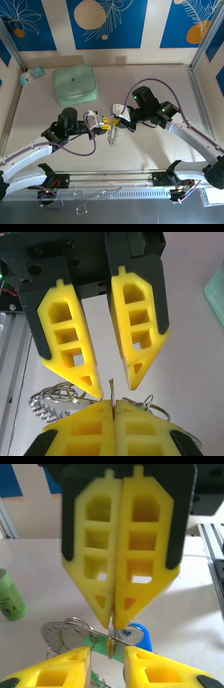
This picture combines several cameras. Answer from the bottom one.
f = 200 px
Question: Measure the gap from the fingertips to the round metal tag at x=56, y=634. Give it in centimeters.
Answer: The round metal tag at x=56, y=634 is 3.5 cm away.

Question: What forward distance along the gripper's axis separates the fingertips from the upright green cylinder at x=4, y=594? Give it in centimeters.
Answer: 26.1 cm in the pointing direction.

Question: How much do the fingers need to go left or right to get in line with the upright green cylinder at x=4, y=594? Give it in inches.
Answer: Around 7.7 in to the left.

